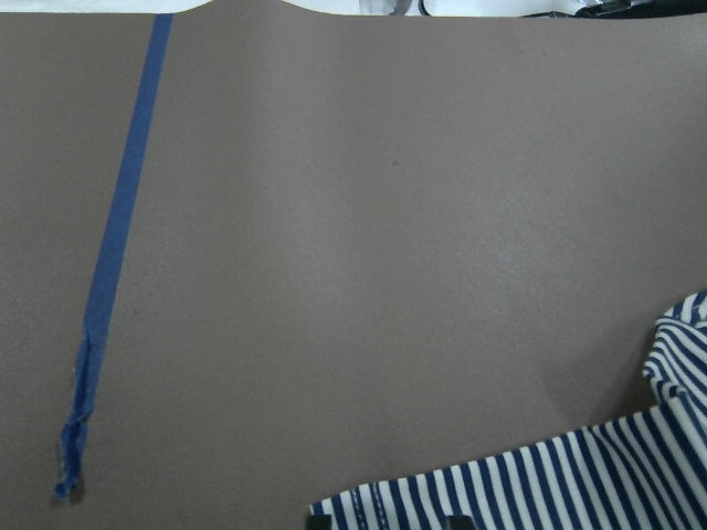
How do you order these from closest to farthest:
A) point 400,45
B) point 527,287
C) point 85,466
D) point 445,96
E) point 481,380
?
point 85,466 → point 481,380 → point 527,287 → point 445,96 → point 400,45

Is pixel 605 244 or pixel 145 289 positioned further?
pixel 605 244

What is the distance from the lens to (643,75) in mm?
288

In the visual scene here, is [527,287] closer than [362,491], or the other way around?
[362,491]

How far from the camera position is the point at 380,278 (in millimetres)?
211

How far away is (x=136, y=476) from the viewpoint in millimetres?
167

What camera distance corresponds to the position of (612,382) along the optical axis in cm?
19.3

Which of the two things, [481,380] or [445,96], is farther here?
[445,96]

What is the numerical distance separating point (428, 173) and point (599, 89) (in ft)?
0.39

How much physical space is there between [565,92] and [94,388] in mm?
265

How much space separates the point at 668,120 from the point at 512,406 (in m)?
0.19

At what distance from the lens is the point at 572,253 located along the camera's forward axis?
0.730ft

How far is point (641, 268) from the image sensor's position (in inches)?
8.67

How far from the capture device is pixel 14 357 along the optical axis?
0.19 m

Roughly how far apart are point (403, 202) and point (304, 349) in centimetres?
8.3

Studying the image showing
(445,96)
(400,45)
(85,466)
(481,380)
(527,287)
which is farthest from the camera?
(400,45)

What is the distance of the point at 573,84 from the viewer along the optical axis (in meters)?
0.28

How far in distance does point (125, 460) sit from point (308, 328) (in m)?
0.08

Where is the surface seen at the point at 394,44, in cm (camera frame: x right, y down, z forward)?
(2.3, -12.7, 29.1)

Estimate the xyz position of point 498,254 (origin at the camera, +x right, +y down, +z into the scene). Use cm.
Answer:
(6.2, -0.6, 22.0)

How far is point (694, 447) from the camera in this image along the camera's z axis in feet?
0.49

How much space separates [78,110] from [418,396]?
8.33 inches

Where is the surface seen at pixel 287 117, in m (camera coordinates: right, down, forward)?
(-0.033, -0.075, 0.256)
